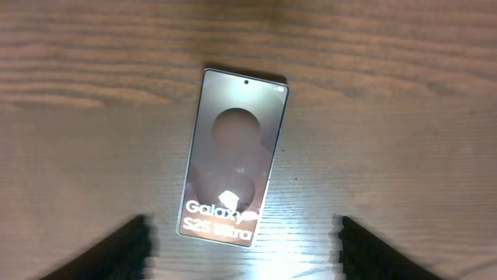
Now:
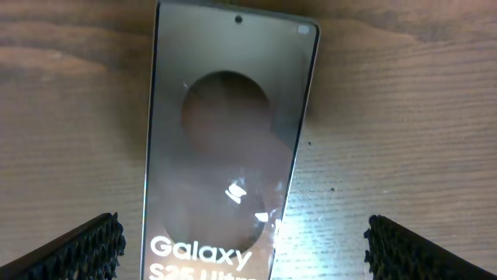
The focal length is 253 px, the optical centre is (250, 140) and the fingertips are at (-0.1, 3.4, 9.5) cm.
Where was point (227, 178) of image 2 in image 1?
[235, 168]
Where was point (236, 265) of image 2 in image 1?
[236, 220]
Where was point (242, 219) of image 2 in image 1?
[241, 193]
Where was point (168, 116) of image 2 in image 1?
[204, 131]
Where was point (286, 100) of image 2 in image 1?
[269, 125]
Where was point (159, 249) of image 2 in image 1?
[191, 208]
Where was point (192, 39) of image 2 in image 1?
[221, 90]
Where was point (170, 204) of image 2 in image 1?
[201, 181]
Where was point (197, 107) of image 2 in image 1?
[221, 127]
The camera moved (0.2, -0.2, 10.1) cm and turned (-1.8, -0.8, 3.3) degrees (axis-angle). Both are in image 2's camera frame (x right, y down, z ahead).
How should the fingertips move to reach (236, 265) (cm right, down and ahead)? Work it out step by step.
Match in image 1: (236, 220)
Lens distortion: small
With the camera's turn undone = (236, 220) rotated by (1.8, 0.8, -3.3) degrees = (244, 212)
Shift in y = 212 - 265 = -53 px
Pixels from centre = 212 - 140 = 72 px
Depth = (focal length * move down - pixels from centre * move ahead) / shift = (253 * (-0.2) - 72 * 10.1) / (-53) = (-50.6 - 727.2) / (-53) = -777.8 / (-53) = 14.7 cm
Right of the camera = (x - centre x) * depth / focal length = (236 - 250) * 14.7 / 253 = -0.8 cm
Down from the camera = (y - centre y) * depth / focal length = (265 - 140) * 14.7 / 253 = 7.3 cm
Offset = (right, down, depth) - fingertips = (-0.8, 7.3, 14.7) - (-0.1, 3.4, 9.5) = (-0.7, 3.9, 5.2) cm
Would closing now pinch that exact spot? no
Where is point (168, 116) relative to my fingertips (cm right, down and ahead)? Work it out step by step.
Match in image 1: (204, 131)
Lens distortion: small
With the camera's turn undone = (204, 131) rotated by (1.8, 0.8, -3.3) degrees = (207, 126)
Shift in x = 207 - 168 = 39 px
Pixels from centre = 207 - 250 = -43 px
Depth = (focal length * move right - pixels from centre * move ahead) / shift = (253 * 0.2 - (-43) * 10.1) / 39 = (50.6 - (-434.3)) / 39 = 484.9 / 39 = 12.4 cm
Right of the camera = (x - centre x) * depth / focal length = (168 - 250) * 12.4 / 253 = -4.0 cm
Down from the camera = (y - centre y) * depth / focal length = (116 - 140) * 12.4 / 253 = -1.2 cm
Offset = (right, down, depth) - fingertips = (-4.0, -1.2, 12.4) - (-0.1, 3.4, 9.5) = (-3.9, -4.6, 2.9) cm
Would closing now pinch that exact spot? no
